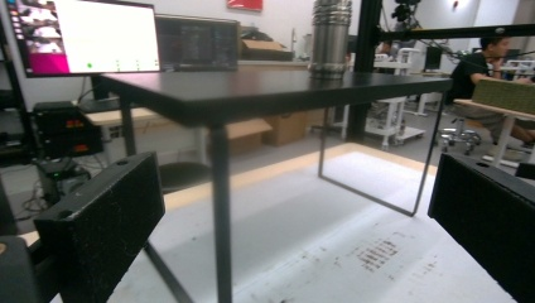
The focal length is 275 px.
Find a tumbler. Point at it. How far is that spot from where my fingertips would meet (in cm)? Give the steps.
Where the fingertips would meet: pixel (291, 170), depth ≈ 11.4 cm
Tumbler: pixel (331, 38), depth ≈ 28.3 cm
Ahead = object depth − fingertip depth = 28.3 − 11.4 = 16.9 cm
Right of the fingertips ≈ 5.6 cm
Down from the fingertips ≈ -12.5 cm
Straight-line distance = √(ahead² + right² + down²) = √(16.9² + 5.6² + (-12.5)²) = 21.8 cm
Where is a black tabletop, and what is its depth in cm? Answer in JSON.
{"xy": [253, 92], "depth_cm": 17.0}
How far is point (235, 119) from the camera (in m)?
0.159
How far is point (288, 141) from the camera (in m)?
2.924
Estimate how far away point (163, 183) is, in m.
1.057
